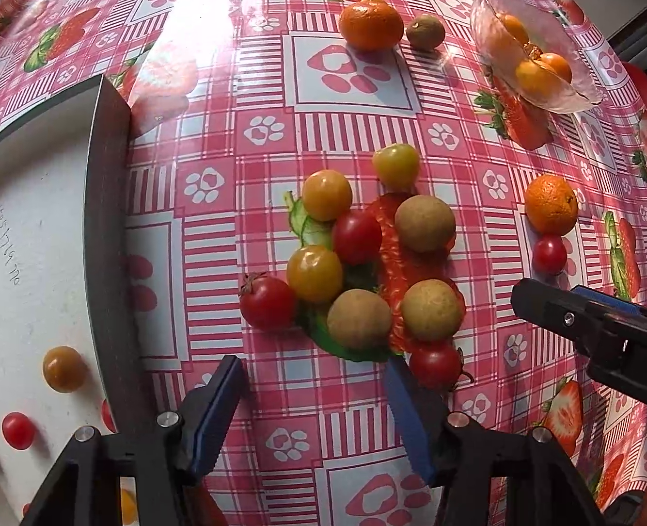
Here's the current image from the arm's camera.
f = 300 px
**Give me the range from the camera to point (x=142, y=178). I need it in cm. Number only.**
12.3

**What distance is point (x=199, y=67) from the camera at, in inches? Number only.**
5.3

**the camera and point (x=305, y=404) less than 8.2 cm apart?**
no

